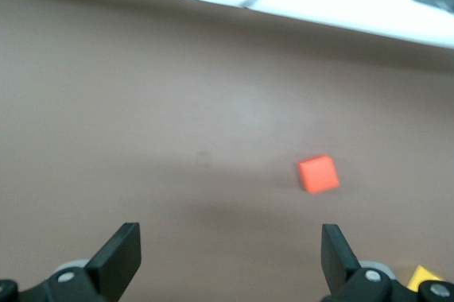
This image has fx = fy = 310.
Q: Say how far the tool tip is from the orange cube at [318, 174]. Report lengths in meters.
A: The gap is 0.359 m.
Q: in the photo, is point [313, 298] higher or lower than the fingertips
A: In the photo, point [313, 298] appears lower than the fingertips.
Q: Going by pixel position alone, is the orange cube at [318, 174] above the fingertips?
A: Yes.
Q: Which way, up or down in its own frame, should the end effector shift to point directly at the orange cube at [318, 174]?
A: Go down.
